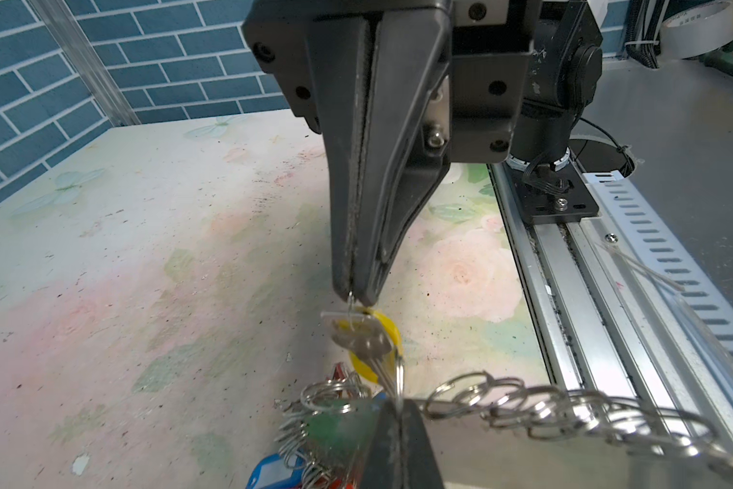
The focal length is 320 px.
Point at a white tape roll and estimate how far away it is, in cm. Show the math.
Position in the image: (699, 29)
Edges: (692, 7), (704, 52)
Size in pixels = sqrt((704 - 692)^2 + (52 - 7)^2) = 47 px
Actual size: about 7.6 cm
Depth = focal length * actual size / size in pixels = 320 * 7.6 / 47 = 51.7 cm
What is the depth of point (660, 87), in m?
0.49
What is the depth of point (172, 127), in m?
0.61
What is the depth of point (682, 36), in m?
0.52
